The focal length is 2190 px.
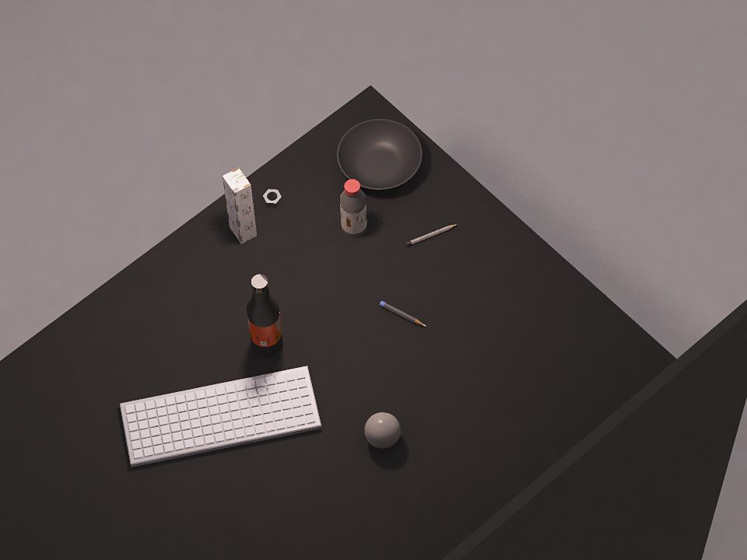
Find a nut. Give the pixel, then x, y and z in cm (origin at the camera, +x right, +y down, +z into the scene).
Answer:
(272,194), at (-19.9, -17.0, 432.0)

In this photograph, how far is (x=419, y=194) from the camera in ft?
14.189

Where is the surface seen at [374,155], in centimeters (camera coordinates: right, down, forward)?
(0.2, -24.9, 436.9)

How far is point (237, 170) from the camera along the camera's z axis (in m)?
4.139

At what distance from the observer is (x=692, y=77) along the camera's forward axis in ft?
18.196

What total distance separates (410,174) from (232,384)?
1.868 feet

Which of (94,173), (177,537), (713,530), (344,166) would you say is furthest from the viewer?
(94,173)

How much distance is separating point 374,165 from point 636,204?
1.187m

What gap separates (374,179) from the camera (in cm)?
433.9

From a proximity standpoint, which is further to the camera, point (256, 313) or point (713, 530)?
point (713, 530)

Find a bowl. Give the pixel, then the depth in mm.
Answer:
[380,154], 4370 mm

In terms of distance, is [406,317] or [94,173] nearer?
[406,317]

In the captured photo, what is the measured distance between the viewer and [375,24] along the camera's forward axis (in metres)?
5.649

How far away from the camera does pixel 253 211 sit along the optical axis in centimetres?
420.2

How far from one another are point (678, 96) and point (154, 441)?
2.033 metres

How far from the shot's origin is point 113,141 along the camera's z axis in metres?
5.477

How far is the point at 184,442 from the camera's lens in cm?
403.9

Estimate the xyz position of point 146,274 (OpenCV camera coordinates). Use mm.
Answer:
(-439, -10, 4241)
